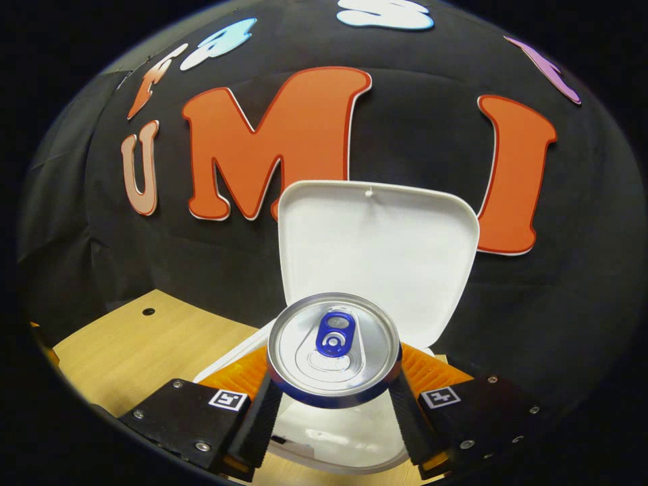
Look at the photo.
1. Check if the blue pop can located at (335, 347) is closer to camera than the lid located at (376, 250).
yes
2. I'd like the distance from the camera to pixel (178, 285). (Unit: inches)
21.8 inches
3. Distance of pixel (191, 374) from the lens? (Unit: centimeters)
33.2 centimeters
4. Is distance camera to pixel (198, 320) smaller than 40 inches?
yes
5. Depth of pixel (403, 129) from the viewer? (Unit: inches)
9.2 inches
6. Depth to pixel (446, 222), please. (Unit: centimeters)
13.8 centimeters
